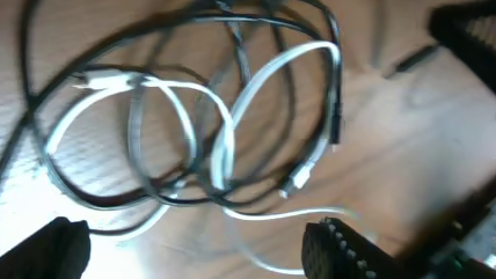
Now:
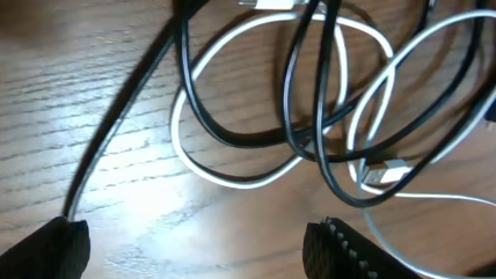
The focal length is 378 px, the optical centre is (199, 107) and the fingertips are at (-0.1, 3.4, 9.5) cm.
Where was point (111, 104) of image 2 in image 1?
out of view
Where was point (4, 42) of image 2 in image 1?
out of view
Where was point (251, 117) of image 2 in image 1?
[114, 181]
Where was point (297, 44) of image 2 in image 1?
[137, 113]
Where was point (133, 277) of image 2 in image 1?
out of view
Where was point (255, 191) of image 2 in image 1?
[140, 241]
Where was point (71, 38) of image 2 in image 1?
out of view
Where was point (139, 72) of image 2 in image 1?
[5, 157]
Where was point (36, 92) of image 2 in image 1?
out of view
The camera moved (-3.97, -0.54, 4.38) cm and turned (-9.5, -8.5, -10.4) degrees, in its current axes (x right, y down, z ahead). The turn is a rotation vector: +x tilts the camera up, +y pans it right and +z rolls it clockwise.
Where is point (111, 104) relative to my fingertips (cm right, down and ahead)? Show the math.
In image 1: out of view, so can't triangulate
Depth by eye ≈ 15.1 cm
Right of the camera = (x - centre x) · depth / focal length = (111 - 199) · 15.1 / 378 = -3.5 cm
Down from the camera = (y - centre y) · depth / focal length = (104 - 107) · 15.1 / 378 = -0.1 cm
Offset = (right, down, depth) - fingertips = (-3.5, -0.1, 15.1) - (-0.1, 3.4, 9.5) = (-3.4, -3.5, 5.6) cm
Between the fingers? no
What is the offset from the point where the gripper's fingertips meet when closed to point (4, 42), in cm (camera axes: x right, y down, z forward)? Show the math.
In image 1: out of view, so can't triangulate
Depth by eye ≈ 12.8 cm
Right of the camera = (x - centre x) · depth / focal length = (4 - 199) · 12.8 / 378 = -6.6 cm
Down from the camera = (y - centre y) · depth / focal length = (42 - 107) · 12.8 / 378 = -2.2 cm
Offset = (right, down, depth) - fingertips = (-6.6, -2.2, 12.8) - (-0.1, 3.4, 9.5) = (-6.5, -5.6, 3.3) cm
Between the fingers? no
